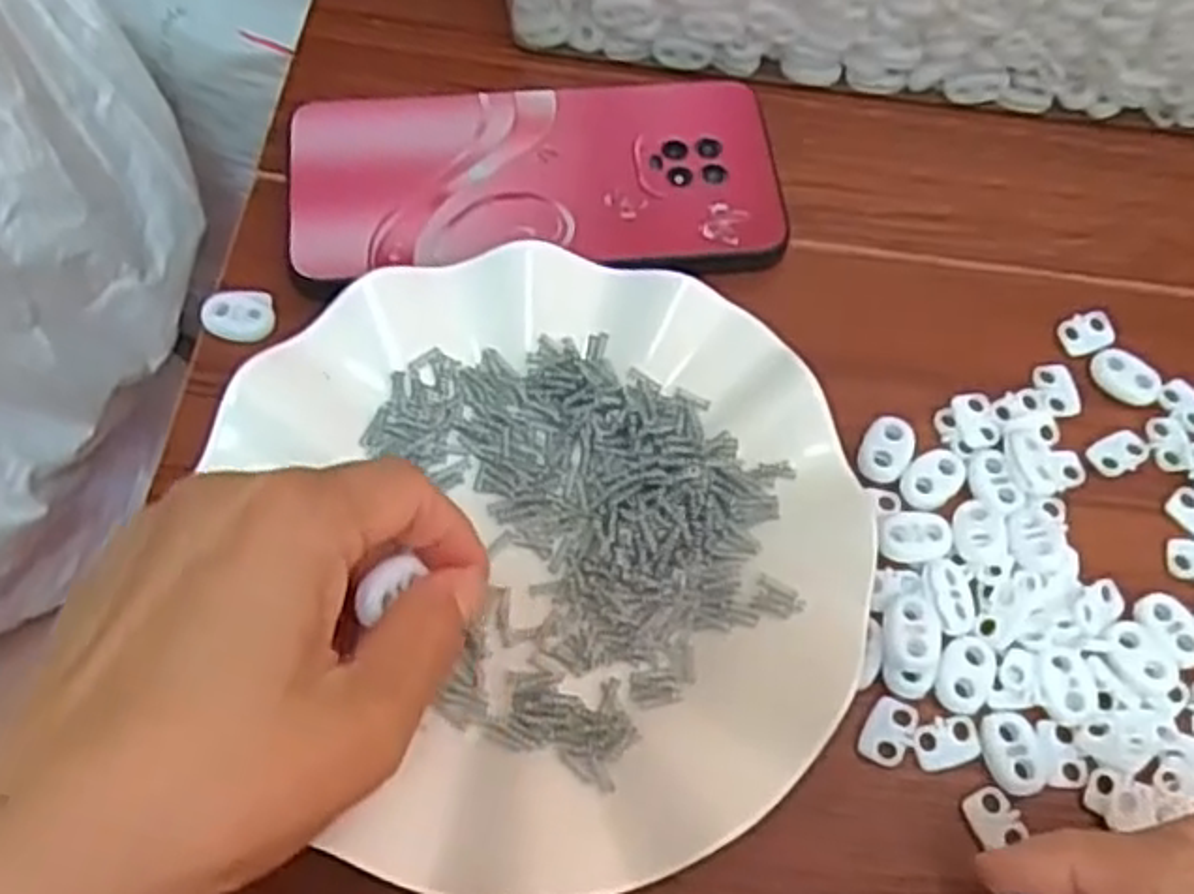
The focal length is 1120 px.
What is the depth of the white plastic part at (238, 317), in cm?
35.7
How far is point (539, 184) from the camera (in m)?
0.376
